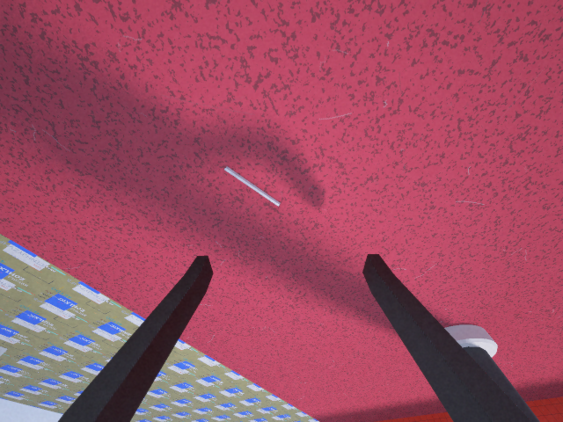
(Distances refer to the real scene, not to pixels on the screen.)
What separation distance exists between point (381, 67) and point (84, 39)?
0.168 meters

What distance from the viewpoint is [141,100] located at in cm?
12.6

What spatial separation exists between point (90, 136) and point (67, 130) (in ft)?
0.046

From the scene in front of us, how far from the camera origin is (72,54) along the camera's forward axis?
114mm

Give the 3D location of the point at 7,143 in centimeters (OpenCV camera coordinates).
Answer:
(-19.4, -4.8, 14.0)

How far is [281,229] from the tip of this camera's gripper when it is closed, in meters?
0.053

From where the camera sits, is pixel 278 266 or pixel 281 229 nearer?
pixel 281 229

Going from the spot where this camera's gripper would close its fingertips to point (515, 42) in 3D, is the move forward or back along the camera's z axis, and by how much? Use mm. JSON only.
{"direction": "back", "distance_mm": 21}

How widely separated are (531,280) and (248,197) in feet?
1.043

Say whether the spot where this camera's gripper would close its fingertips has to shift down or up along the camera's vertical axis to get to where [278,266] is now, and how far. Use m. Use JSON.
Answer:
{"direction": "down", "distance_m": 0.023}

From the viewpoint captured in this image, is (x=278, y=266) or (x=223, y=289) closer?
(x=278, y=266)

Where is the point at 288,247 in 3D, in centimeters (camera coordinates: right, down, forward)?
(0.7, 3.5, 19.3)

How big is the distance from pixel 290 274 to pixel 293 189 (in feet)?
0.334

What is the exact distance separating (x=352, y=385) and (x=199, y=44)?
1.787 ft

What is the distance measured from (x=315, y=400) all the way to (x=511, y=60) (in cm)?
59.8

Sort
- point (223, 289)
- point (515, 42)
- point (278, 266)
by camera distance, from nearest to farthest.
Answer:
1. point (515, 42)
2. point (278, 266)
3. point (223, 289)

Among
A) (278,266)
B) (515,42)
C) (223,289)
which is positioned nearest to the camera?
(515,42)

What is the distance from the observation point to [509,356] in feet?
1.041

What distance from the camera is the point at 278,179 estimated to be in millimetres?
155

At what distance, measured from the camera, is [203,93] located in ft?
0.406

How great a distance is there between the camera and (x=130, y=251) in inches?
7.71

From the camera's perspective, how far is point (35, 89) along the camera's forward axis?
0.403ft

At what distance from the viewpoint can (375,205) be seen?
16.7 centimetres

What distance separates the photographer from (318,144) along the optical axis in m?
0.140

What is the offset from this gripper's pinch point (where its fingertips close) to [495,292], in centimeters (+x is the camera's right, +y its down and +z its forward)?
(24.3, 5.9, 9.8)

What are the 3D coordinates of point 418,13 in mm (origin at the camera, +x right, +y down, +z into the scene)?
(72, -103, 104)

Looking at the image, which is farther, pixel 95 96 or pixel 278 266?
pixel 278 266
